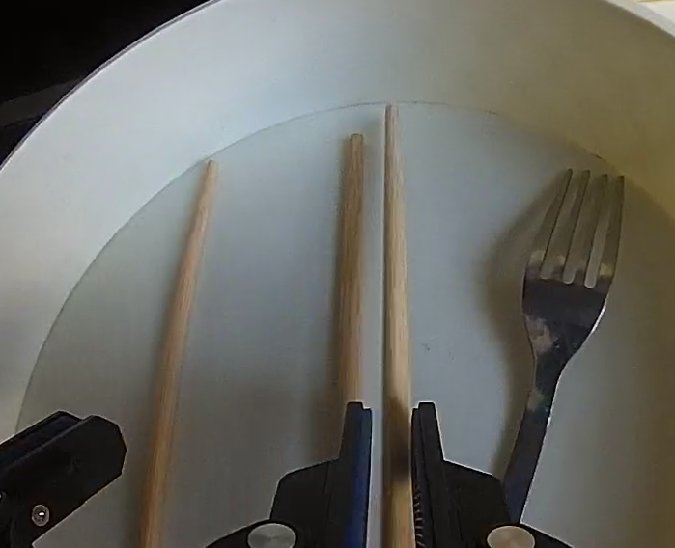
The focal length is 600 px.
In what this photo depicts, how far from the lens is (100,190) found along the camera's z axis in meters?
0.22

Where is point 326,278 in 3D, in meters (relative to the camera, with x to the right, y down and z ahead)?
(-0.003, 0.001, 0.182)

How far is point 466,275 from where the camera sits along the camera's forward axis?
164mm

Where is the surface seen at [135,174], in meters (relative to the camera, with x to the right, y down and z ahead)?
(-0.079, -0.039, 0.221)

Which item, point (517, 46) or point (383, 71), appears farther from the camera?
point (383, 71)

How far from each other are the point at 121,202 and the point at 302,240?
84 mm

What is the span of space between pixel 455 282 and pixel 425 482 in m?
0.08

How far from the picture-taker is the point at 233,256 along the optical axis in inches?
7.91

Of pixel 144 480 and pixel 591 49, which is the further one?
pixel 144 480

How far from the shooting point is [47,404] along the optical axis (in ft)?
0.69

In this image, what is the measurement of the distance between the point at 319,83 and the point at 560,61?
8.5 cm

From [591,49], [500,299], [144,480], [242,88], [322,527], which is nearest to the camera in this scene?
[322,527]

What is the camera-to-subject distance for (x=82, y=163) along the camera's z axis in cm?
20.8

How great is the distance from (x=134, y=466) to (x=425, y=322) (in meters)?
0.11

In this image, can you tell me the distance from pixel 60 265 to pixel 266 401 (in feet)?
0.36

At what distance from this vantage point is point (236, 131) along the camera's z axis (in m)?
0.22

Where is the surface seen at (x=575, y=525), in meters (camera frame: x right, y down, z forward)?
(0.056, 0.060, 0.125)

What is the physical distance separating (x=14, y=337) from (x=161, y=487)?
0.310 feet

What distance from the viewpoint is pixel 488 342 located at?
0.503 feet

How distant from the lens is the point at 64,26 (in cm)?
29.8

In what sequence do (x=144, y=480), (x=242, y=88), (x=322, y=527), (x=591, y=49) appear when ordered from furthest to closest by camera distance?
(x=242, y=88), (x=144, y=480), (x=591, y=49), (x=322, y=527)

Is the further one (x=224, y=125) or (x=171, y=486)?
(x=224, y=125)

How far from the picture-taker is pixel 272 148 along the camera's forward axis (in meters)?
0.21
